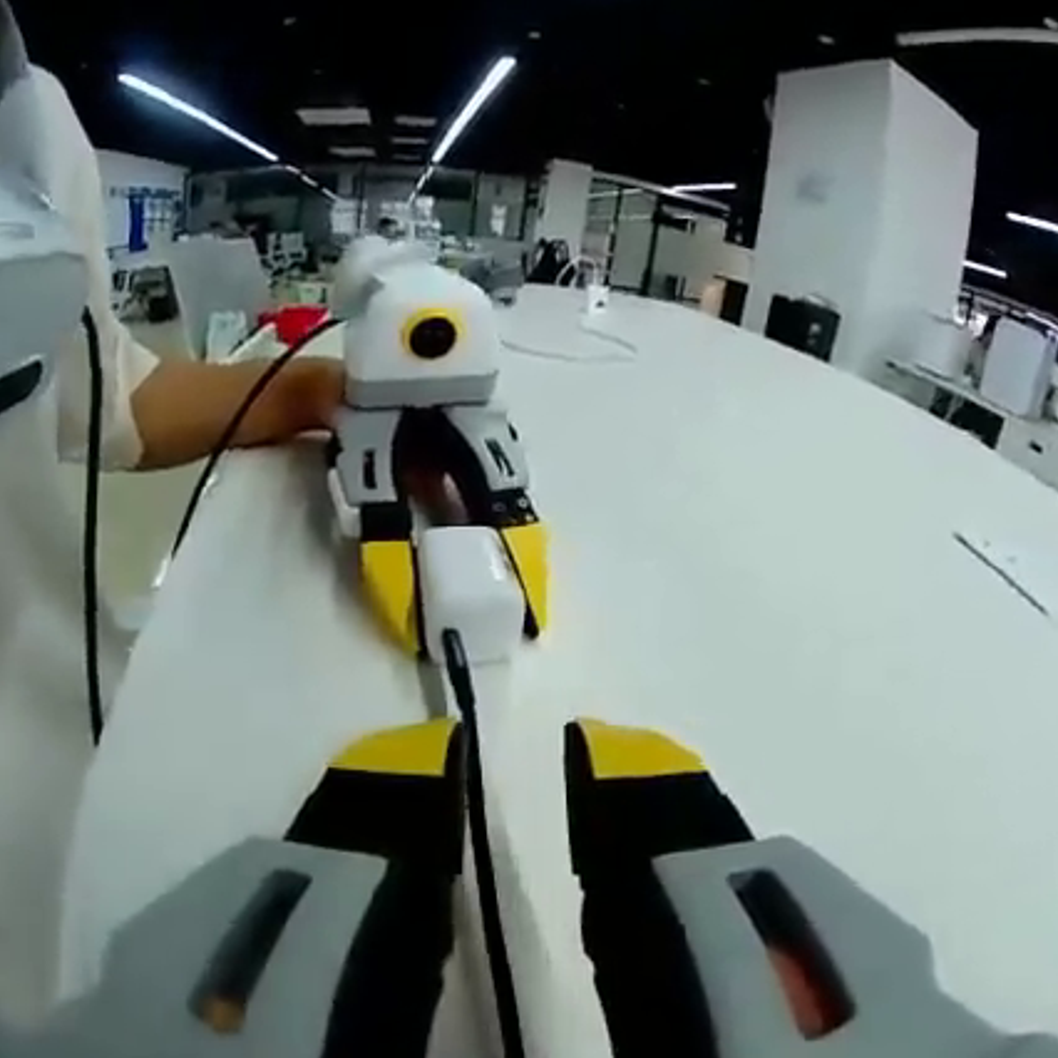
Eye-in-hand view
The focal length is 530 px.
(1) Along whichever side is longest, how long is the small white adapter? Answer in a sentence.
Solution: The longest side of the small white adapter is approximately 5.6 cm.
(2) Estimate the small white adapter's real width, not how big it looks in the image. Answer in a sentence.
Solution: The real width of the small white adapter is roughly 3.8 cm.
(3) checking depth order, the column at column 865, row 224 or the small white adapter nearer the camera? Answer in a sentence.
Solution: Of the column at column 865, row 224 and the small white adapter, the one in front from the camera's view is the small white adapter.
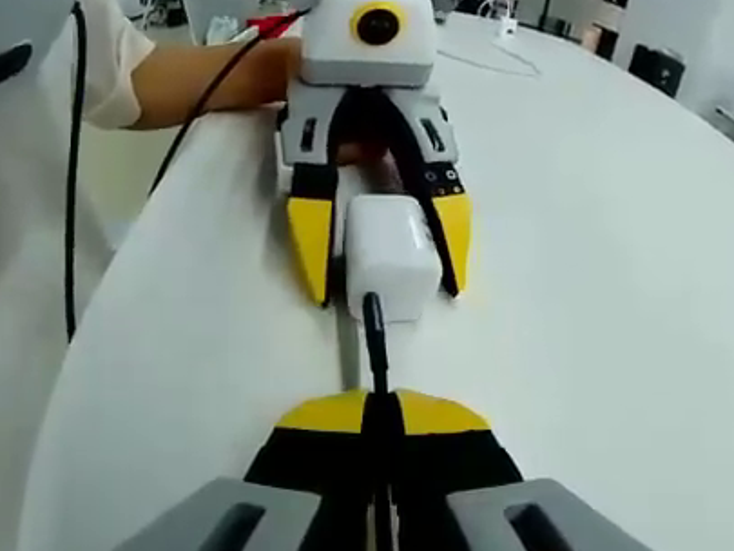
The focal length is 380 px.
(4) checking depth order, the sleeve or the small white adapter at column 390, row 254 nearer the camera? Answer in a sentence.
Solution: Of the sleeve and the small white adapter at column 390, row 254, the one in front from the camera's view is the small white adapter.
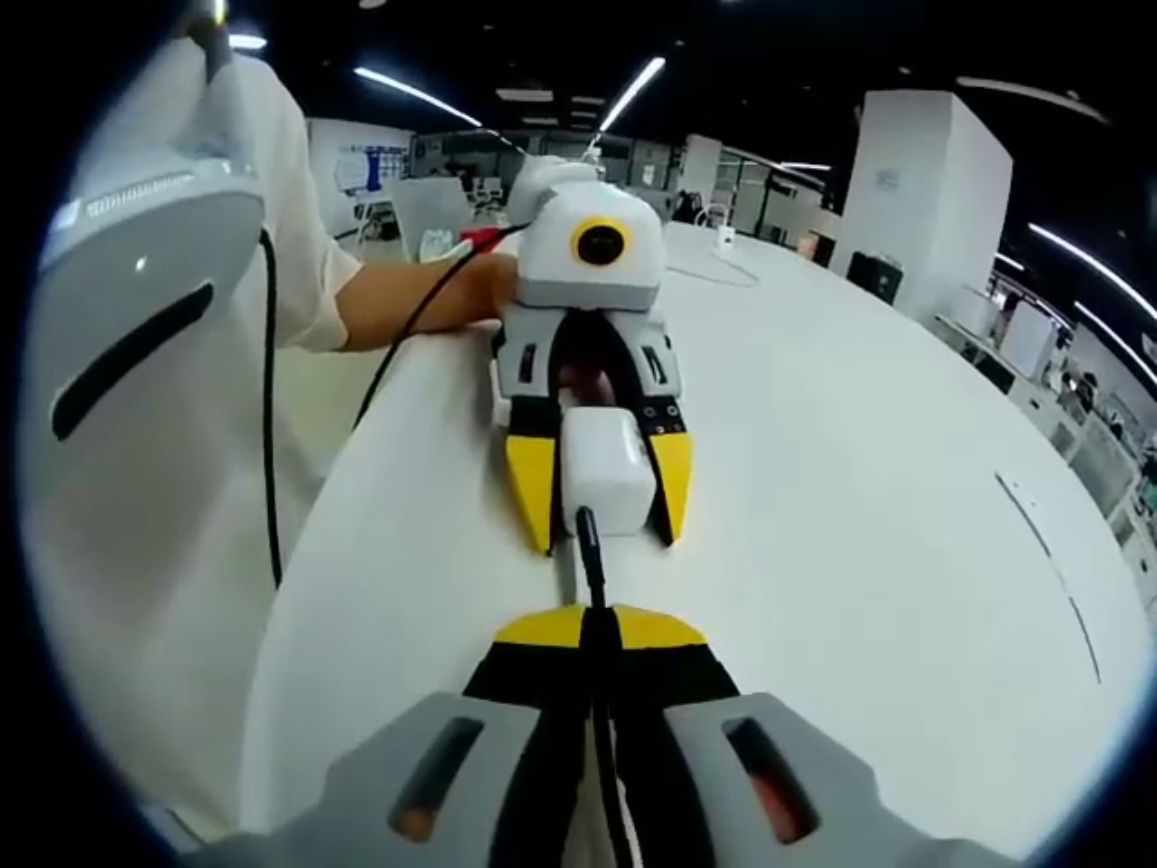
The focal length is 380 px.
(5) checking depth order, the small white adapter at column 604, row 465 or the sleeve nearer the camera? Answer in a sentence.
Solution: Of the small white adapter at column 604, row 465 and the sleeve, the one in front from the camera's view is the small white adapter.
